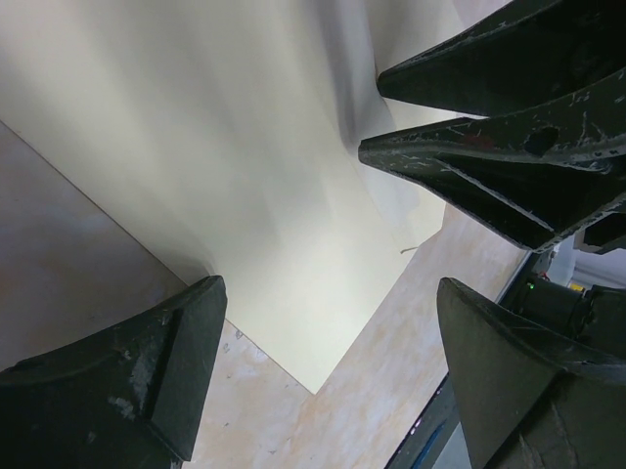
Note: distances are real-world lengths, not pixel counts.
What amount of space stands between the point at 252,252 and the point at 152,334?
2.88 inches

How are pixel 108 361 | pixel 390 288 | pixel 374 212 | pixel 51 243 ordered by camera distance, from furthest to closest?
pixel 390 288 > pixel 374 212 > pixel 51 243 > pixel 108 361

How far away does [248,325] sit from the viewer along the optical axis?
0.577 ft

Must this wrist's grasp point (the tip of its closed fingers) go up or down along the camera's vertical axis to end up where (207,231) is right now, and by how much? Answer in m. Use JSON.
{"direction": "up", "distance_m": 0.020}

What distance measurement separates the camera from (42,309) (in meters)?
0.114

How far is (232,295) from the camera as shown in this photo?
0.163m

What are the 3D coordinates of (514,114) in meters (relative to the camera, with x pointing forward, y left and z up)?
(0.120, -0.058, 0.035)

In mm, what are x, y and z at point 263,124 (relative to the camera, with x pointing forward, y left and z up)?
(148, 17, 38)

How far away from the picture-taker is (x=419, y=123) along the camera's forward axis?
0.731 feet

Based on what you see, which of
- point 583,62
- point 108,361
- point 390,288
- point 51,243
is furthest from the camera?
point 390,288

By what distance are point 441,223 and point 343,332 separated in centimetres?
10.6

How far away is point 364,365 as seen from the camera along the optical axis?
0.269m

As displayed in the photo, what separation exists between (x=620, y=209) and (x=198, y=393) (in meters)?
0.127

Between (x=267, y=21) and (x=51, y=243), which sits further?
(x=267, y=21)

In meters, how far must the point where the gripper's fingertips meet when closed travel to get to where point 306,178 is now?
0.049

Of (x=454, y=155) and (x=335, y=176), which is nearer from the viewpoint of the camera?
(x=454, y=155)

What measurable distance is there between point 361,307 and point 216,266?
0.112m

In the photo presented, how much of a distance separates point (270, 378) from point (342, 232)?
77mm

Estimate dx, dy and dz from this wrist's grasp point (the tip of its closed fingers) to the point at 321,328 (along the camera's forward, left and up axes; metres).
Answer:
(0.068, 0.001, -0.029)

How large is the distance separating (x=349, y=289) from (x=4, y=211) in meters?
0.159

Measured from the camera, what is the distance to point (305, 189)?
17.5 cm

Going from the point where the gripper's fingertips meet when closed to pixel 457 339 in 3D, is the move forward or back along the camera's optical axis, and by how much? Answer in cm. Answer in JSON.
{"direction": "back", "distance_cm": 2.6}

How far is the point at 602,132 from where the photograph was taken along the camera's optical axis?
0.092 metres

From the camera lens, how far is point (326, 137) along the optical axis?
0.174 meters

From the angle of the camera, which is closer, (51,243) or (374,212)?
(51,243)

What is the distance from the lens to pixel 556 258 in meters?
0.597

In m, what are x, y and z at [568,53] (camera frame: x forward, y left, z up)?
(0.134, -0.083, 0.059)
